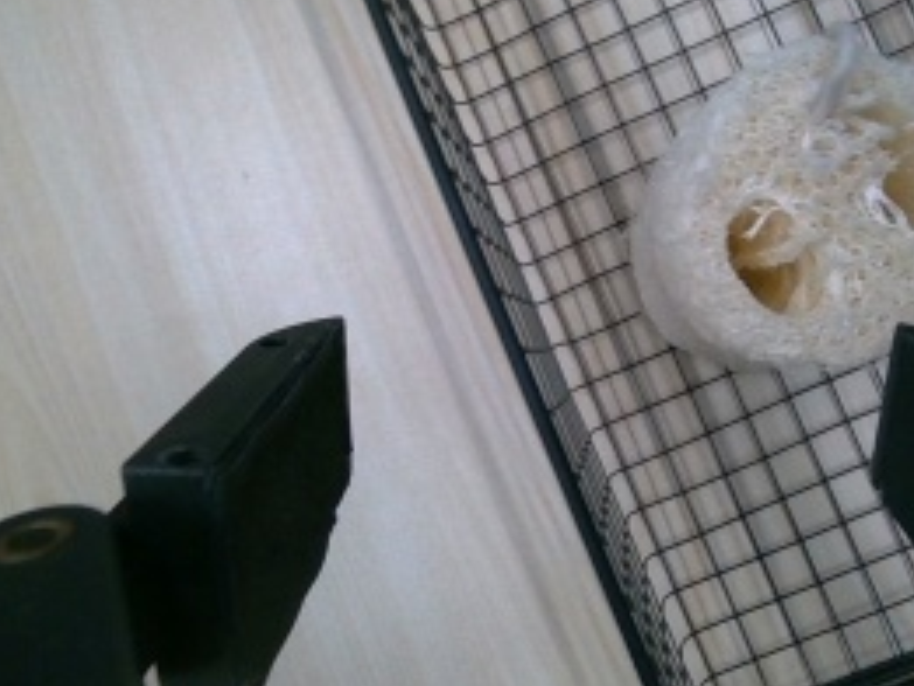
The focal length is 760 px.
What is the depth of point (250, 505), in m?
0.069
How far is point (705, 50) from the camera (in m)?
0.226
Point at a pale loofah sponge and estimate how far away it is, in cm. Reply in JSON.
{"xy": [810, 222], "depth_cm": 14.4}
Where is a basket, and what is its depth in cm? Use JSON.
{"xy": [572, 5], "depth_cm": 23.1}
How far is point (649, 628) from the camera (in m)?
0.153
